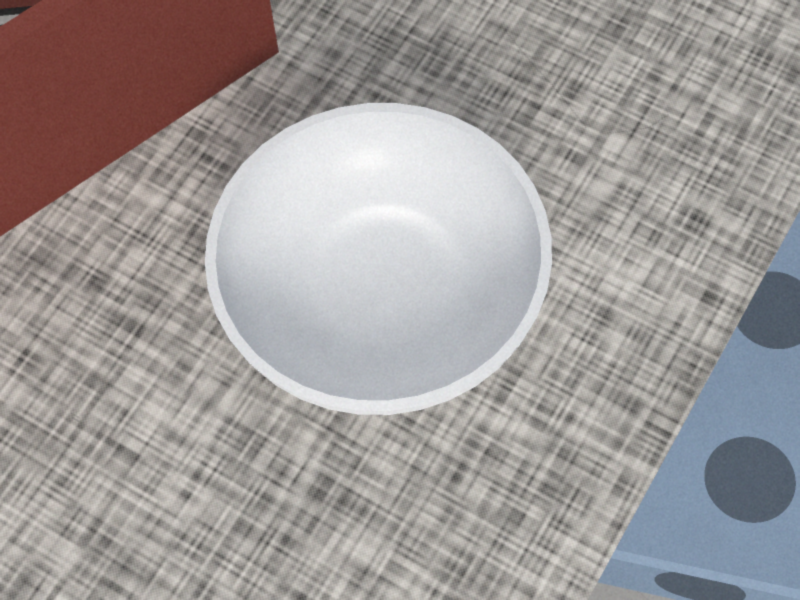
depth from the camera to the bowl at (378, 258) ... 0.454 meters.
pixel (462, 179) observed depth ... 0.455 meters.
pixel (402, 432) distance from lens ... 0.434 meters.
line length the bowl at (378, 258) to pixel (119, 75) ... 0.092 meters.
